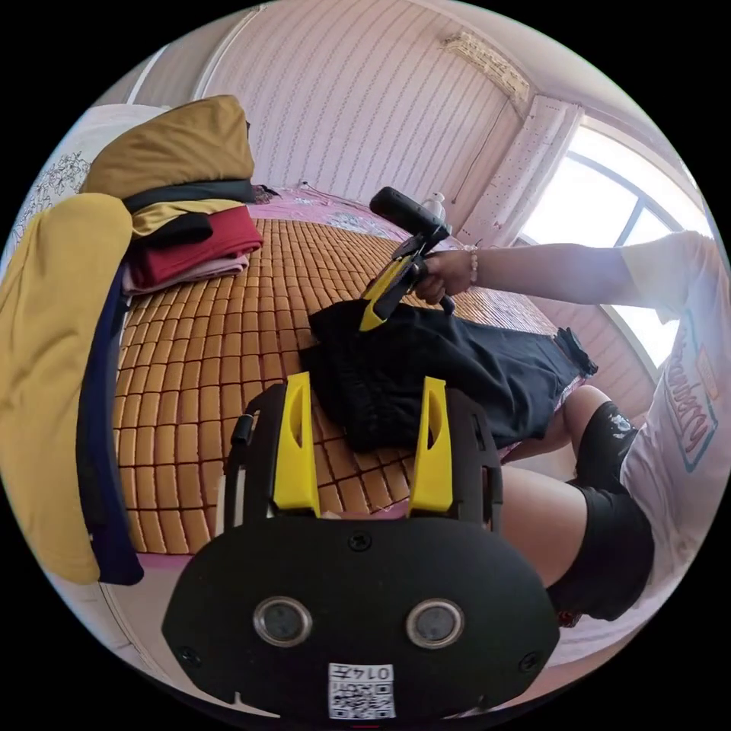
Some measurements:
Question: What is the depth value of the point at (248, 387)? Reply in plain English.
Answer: Relative to the camera, the point at (248, 387) sits at a depth of 24.6 centimeters.

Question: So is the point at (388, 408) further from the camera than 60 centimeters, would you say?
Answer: no

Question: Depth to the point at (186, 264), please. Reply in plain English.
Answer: The distance from the camera to the point at (186, 264) is 25.6 centimeters.

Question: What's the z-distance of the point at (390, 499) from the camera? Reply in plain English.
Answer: In this image, the depth of the point at (390, 499) is roughly 22.1 centimeters.

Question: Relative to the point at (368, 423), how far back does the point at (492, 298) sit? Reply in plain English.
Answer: From the viewpoint, the point at (492, 298) is farther than the point at (368, 423) by approximately 67.6 centimeters.

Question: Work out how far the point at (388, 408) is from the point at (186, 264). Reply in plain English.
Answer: The Euclidean distance from the point at (388, 408) to the point at (186, 264) measures 39.8 centimeters.

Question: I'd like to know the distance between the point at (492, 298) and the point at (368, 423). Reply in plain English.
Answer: The estimated distance from the point at (368, 423) to the point at (492, 298) is 100.1 centimeters.

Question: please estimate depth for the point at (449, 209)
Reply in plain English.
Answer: From the look of it, the point at (449, 209) is 211.9 centimeters from the camera.

